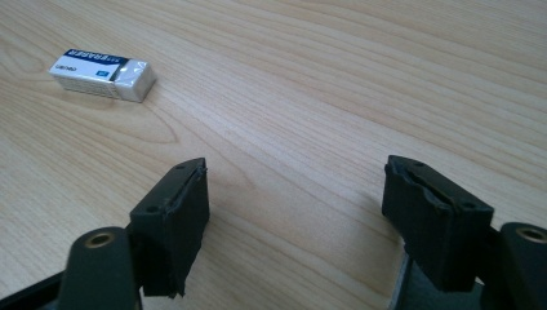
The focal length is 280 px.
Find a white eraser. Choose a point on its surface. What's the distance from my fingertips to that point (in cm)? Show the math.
Where the fingertips would meet: pixel (295, 171), depth ≈ 11.2 cm
White eraser: pixel (96, 74), depth ≈ 12.7 cm
Ahead = object depth - fingertip depth = 12.7 - 11.2 = 1.5 cm
Right of the fingertips ≈ -9.0 cm
Down from the fingertips ≈ -4.3 cm
Distance = sqrt(ahead^2 + right^2 + down^2) = sqrt(1.5^2 + (-9.0)^2 + (-4.3)^2) = 10.1 cm
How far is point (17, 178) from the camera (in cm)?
11.4
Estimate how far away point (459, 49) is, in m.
0.153
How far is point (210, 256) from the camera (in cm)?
10.0
